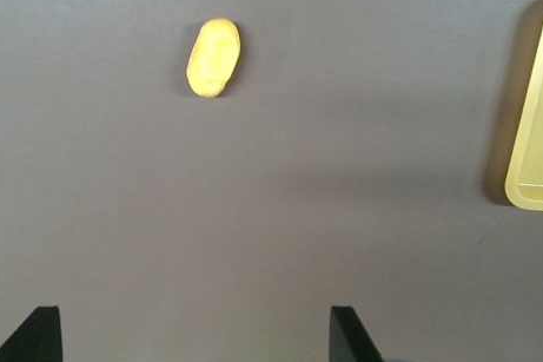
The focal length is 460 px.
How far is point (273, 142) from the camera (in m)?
0.592
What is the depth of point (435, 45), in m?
0.550
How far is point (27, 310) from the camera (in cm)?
67.8
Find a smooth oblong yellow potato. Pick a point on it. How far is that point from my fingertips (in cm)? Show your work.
Where the fingertips would meet: at (196, 336), depth ≈ 16.4 cm
Smooth oblong yellow potato: at (214, 53), depth ≈ 52.3 cm
Forward = object depth − fingertip depth = 52.3 − 16.4 = 35.9 cm
Right of the fingertips ≈ -0.1 cm
Down from the fingertips ≈ -18.9 cm
Straight-line distance = √(forward² + right² + down²) = √(35.9² + (-0.1)² + (-18.9)²) = 40.6 cm
